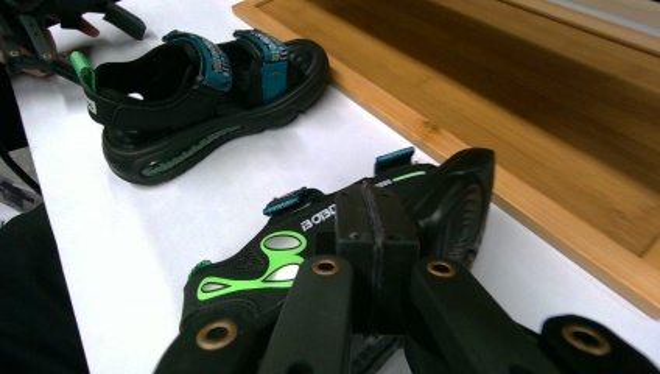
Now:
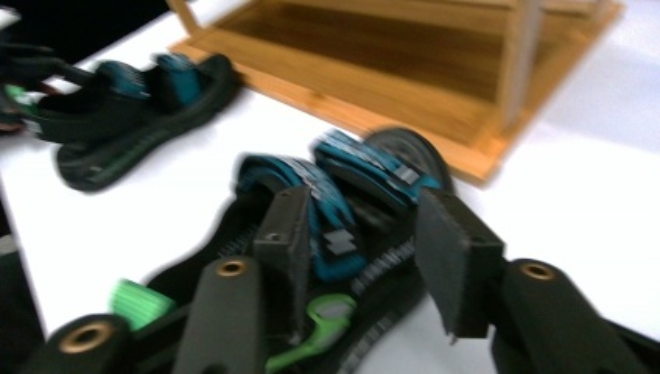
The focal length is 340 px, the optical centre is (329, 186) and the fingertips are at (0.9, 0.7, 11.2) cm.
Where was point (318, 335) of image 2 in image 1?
out of view
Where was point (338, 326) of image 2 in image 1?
out of view
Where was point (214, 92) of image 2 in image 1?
[300, 89]
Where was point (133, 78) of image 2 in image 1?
[218, 65]
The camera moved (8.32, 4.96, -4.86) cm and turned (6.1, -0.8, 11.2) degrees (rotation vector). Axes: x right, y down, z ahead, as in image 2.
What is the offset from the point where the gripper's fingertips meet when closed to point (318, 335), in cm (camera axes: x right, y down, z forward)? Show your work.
Match in image 1: out of view, so can't triangulate
Estimated depth ≈ 14.3 cm
Right of the camera = (x - centre x) * depth / focal length = (318 - 329) * 14.3 / 340 = -0.5 cm
Down from the camera = (y - centre y) * depth / focal length = (335 - 186) * 14.3 / 340 = 6.3 cm
Offset = (right, down, depth) - fingertips = (-0.5, 6.3, 14.3) - (0.9, 0.7, 11.2) = (-1.4, 5.6, 3.1) cm
Between the fingers? no
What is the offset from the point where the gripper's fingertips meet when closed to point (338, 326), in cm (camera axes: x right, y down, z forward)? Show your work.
Match in image 1: out of view, so can't triangulate
Estimated depth ≈ 14.7 cm
Right of the camera = (x - centre x) * depth / focal length = (338 - 329) * 14.7 / 340 = 0.4 cm
Down from the camera = (y - centre y) * depth / focal length = (326 - 186) * 14.7 / 340 = 6.1 cm
Offset = (right, down, depth) - fingertips = (0.4, 6.1, 14.7) - (0.9, 0.7, 11.2) = (-0.5, 5.4, 3.5) cm
Between the fingers? no
